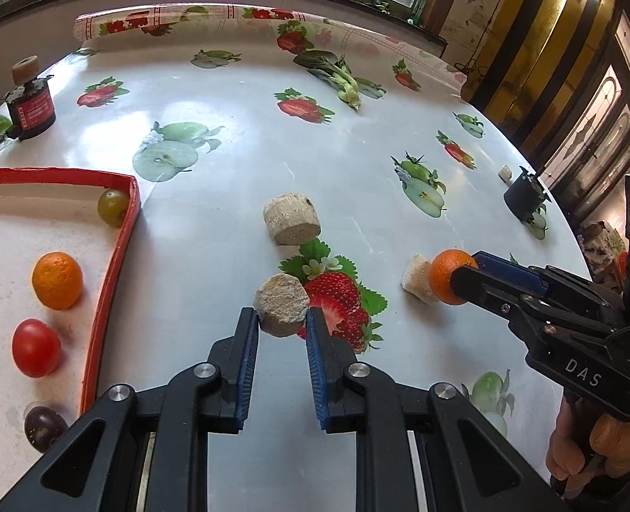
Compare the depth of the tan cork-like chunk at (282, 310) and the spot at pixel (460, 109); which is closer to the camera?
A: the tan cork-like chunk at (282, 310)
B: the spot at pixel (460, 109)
A

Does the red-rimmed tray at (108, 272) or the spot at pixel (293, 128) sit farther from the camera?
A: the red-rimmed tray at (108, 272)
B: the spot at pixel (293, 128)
B

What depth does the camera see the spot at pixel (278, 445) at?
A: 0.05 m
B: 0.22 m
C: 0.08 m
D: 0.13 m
D

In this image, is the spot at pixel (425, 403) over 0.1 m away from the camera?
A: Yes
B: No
B

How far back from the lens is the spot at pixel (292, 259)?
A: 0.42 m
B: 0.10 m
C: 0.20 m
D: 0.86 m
C

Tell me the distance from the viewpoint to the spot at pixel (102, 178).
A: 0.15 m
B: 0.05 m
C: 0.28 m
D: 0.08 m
A

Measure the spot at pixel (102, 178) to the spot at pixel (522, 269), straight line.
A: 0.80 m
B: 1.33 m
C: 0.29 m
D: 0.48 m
C

